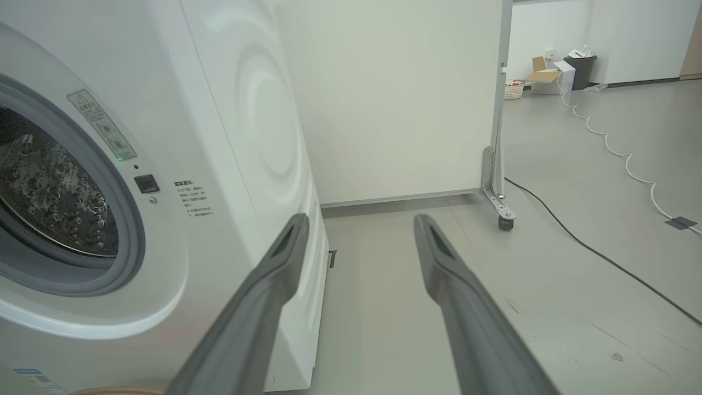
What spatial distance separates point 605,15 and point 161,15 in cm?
394.8

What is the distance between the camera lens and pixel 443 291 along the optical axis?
8.1 centimetres

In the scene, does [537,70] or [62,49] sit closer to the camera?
[62,49]

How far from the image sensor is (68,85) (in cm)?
25.5

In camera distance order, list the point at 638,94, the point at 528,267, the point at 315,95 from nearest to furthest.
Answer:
1. the point at 528,267
2. the point at 315,95
3. the point at 638,94

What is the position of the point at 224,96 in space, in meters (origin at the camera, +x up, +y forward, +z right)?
(0.142, 0.317, -0.146)

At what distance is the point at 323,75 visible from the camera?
78.5cm

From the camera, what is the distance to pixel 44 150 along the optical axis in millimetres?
532

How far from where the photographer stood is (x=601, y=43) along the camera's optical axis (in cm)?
260.7

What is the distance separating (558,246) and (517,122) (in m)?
1.527

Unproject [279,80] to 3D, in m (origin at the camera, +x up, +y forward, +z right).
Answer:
(0.274, 0.544, -0.139)

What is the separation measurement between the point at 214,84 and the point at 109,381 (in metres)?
0.590

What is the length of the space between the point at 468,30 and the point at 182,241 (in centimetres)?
85.4

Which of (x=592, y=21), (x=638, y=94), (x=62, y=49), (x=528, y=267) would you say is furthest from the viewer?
(x=592, y=21)

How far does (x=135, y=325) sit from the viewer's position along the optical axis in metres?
0.421

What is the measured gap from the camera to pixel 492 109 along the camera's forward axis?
0.824m

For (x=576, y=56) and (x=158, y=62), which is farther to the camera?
(x=576, y=56)

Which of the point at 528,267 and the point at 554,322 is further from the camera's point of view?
the point at 528,267

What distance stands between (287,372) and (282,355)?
6.0 cm

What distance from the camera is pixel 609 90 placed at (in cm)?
233.7

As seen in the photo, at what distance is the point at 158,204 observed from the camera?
32.0cm

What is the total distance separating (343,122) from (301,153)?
25.3 cm

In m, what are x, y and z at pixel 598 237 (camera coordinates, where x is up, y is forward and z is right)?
(-0.062, 0.762, 0.732)
